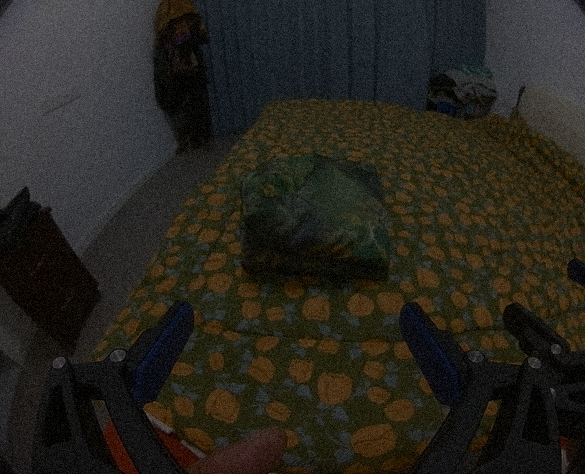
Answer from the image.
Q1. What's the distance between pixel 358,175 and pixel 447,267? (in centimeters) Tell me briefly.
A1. Straight-line distance, pixel 358,175 to pixel 447,267: 24.8cm.

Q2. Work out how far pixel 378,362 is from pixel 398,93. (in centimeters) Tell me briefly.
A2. A straight line from pixel 378,362 to pixel 398,93 would be 243.0cm long.

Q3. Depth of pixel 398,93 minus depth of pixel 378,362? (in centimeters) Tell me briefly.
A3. The front-to-back separation from pixel 378,362 back to pixel 398,93 is 163.4cm.

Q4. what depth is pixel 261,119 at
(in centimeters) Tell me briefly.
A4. The estimated depth of pixel 261,119 from the camera is 111.8cm.

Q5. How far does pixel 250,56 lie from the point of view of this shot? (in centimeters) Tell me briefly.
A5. Relative to the camera, pixel 250,56 sits at a depth of 188.7cm.

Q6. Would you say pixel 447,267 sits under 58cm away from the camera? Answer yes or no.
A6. yes

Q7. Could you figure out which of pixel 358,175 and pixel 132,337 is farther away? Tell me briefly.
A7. Ranking pixel 358,175 and pixel 132,337 by depth, the farther comes out as pixel 358,175.

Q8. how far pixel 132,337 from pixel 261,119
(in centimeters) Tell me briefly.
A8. The estimated distance from pixel 261,119 to pixel 132,337 is 110.2cm.

